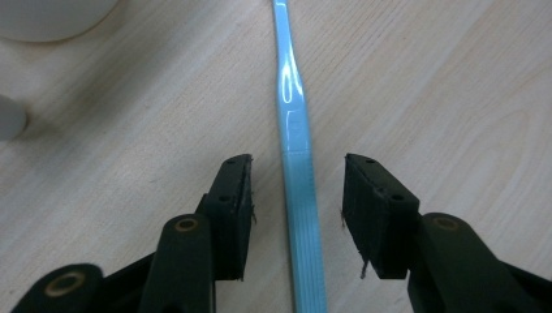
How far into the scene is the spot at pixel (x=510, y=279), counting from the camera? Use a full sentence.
The estimated depth of the spot at pixel (x=510, y=279) from the camera is 5.0 cm.

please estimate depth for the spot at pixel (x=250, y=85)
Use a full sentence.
The spot at pixel (x=250, y=85) lies at roughly 12.1 cm from the camera.

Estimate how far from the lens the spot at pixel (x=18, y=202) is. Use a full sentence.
In camera coordinates, the spot at pixel (x=18, y=202) has a depth of 10.8 cm.

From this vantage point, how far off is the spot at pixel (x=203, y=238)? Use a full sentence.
The z-distance from the camera to the spot at pixel (x=203, y=238) is 6.2 cm.

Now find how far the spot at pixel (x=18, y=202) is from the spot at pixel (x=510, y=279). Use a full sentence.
In the real scene, the spot at pixel (x=510, y=279) and the spot at pixel (x=18, y=202) are separated by 15.3 cm, point to point.

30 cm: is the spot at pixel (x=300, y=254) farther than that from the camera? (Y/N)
N

